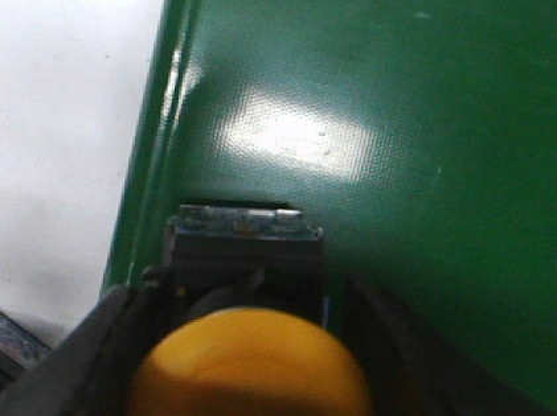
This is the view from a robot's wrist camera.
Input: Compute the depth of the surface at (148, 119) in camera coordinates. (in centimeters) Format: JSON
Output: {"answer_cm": 18}
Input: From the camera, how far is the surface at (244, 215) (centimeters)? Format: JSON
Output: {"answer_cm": 15}
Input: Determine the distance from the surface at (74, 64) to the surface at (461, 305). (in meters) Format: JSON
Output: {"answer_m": 0.15}
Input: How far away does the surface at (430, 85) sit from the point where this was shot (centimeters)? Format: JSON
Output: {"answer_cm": 18}
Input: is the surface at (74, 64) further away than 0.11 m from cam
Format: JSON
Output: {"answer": true}
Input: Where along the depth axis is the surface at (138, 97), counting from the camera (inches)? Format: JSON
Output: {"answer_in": 9}
